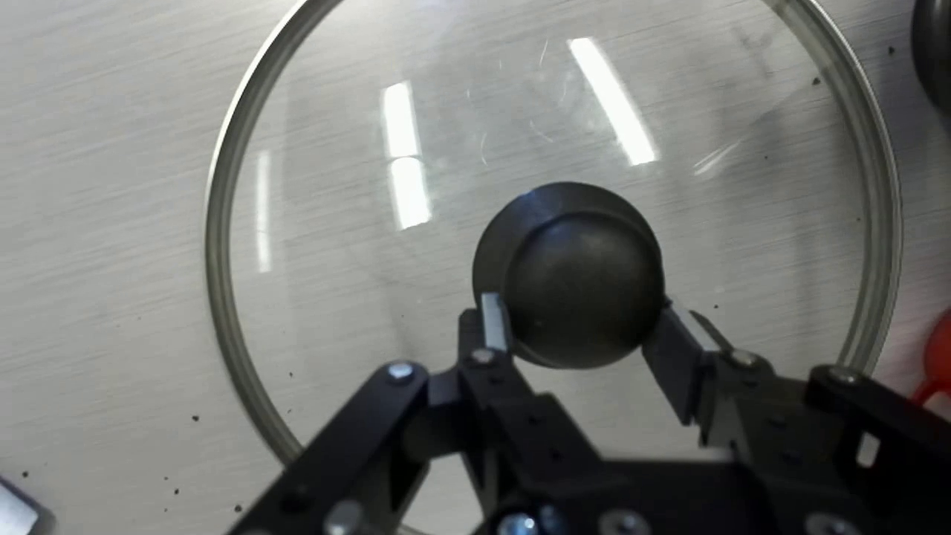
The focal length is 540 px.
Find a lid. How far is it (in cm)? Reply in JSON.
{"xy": [440, 105], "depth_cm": 30.2}
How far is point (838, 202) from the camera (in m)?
0.315
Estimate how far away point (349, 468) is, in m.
0.090
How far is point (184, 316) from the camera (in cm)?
34.7
